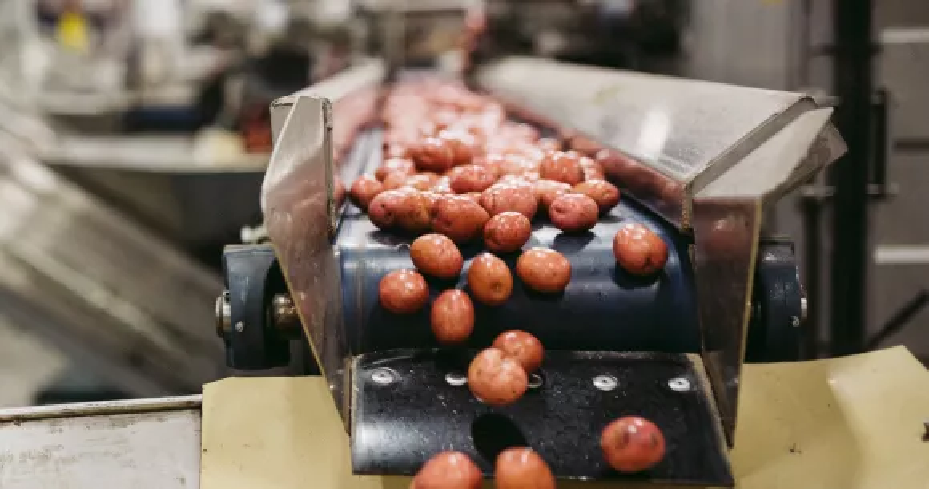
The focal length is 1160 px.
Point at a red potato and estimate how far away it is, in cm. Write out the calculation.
Position in the image: (631, 444)
Edges: (601, 441), (663, 448)
Apparent span = √((663 - 601)² + (448 - 441)²) = 62 px
True span ≈ 5.7 cm
Distance = focal length × true span / apparent span = 1160 × 5.7 / 62 = 106.6 cm
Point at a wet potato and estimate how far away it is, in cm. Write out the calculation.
Position in the image: (458, 218)
Edges: (433, 209), (482, 226)
Apparent span = √((482 - 433)² + (226 - 209)²) = 52 px
True span ≈ 5.6 cm
Distance = focal length × true span / apparent span = 1160 × 5.6 / 52 = 124.9 cm
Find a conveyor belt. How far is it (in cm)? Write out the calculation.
Position in the image: (548, 318)
Edges: (340, 260), (695, 305)
Apparent span = √((695 - 340)² + (305 - 260)²) = 358 px
True span ≈ 37.1 cm
Distance = focal length × true span / apparent span = 1160 × 37.1 / 358 = 120.2 cm
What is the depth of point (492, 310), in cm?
120.1
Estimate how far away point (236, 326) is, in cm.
119.0
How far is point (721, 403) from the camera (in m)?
1.138
